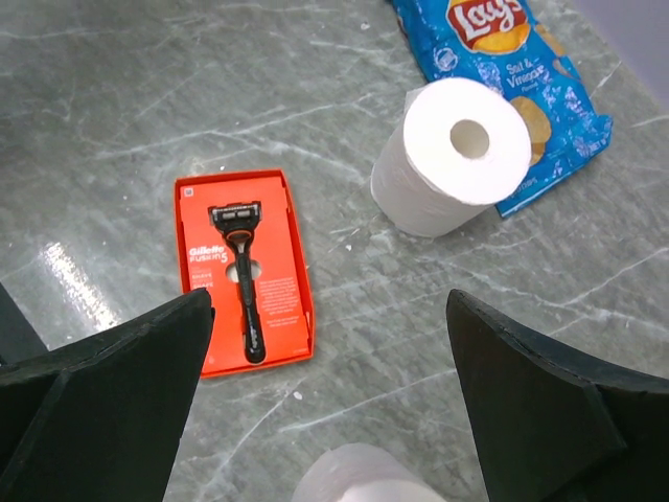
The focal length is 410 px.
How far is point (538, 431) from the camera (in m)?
0.079
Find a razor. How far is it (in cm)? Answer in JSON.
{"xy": [235, 220], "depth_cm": 36.5}
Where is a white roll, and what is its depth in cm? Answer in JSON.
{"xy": [456, 157], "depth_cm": 32.4}
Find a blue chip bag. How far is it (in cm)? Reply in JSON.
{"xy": [491, 42], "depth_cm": 43.8}
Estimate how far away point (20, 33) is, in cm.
38.3
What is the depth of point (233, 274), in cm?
36.0
